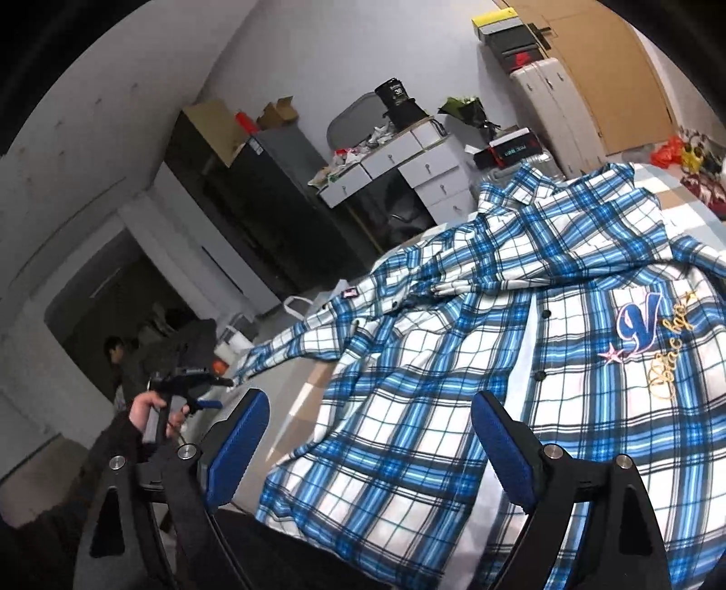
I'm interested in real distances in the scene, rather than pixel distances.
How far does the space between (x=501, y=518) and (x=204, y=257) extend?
133.61 inches

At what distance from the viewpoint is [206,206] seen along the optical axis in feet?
7.234

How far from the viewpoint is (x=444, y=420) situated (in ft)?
0.824

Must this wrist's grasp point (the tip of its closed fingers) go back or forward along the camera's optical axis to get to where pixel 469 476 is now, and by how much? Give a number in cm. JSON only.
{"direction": "forward", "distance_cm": 6.2}

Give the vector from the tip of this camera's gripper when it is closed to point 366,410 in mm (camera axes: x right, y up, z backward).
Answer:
(-9, -76, -184)

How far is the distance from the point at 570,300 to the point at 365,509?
0.960 feet

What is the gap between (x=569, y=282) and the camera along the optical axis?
0.266 metres

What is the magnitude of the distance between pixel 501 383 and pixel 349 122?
189.8cm

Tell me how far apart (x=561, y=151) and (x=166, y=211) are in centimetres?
355.3

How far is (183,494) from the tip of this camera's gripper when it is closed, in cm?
9.5

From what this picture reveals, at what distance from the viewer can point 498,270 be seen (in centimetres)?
35.8

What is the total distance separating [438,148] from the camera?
1.246 metres

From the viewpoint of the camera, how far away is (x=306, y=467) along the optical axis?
0.956 feet

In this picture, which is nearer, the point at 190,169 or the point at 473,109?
the point at 473,109

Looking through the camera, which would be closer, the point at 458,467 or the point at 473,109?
the point at 458,467

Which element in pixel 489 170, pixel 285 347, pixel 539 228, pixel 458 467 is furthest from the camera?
pixel 489 170

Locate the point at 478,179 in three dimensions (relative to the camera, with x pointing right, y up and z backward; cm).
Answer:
(48.2, 61.9, -113.0)

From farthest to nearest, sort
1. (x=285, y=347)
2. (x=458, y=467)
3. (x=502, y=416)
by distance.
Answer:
(x=285, y=347) > (x=458, y=467) > (x=502, y=416)

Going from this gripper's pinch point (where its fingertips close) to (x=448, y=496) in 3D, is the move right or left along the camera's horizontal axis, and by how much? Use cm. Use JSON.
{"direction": "right", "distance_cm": 6.0}

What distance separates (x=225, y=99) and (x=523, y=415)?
2.879 meters

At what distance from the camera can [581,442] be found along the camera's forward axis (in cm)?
14.8

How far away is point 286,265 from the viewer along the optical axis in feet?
7.720

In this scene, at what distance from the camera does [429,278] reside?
460 millimetres

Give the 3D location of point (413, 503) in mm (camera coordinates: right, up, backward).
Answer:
(34, -163, -199)

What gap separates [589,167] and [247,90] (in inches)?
96.55

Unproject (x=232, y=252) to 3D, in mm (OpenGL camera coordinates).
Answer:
(-1430, 621, -2552)
